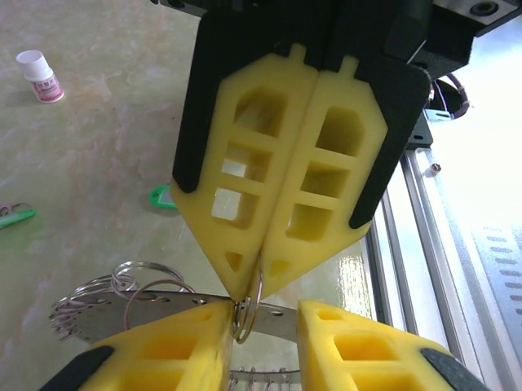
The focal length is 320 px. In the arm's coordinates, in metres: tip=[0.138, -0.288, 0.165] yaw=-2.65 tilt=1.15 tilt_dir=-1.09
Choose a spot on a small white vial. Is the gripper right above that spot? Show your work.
Small white vial: pixel (41, 76)
Going straight down, the gripper lands at: (264, 295)
Gap right in the image ≈ -0.243 m
Gap up in the image ≈ 0.274 m
Image right, in the arm's axes = (cos(yaw), sin(yaw)) = (cos(-2.65), sin(-2.65)) = (-0.882, -0.472)
Image up, in the arm's axes = (-sin(yaw), cos(yaw)) = (0.472, -0.882)
Move = gap right * image right + gap up * image up = -0.243 * (-0.882, -0.472) + 0.274 * (0.472, -0.882) = (0.344, -0.127) m
Target = tip + move = (0.138, -0.288) + (0.344, -0.127) = (0.482, -0.415) m
Distance to move = sqrt(0.344^2 + (-0.127)^2) = 0.367 m
Lined up (within 0.02 m)? 0.367 >= 0.02, so no
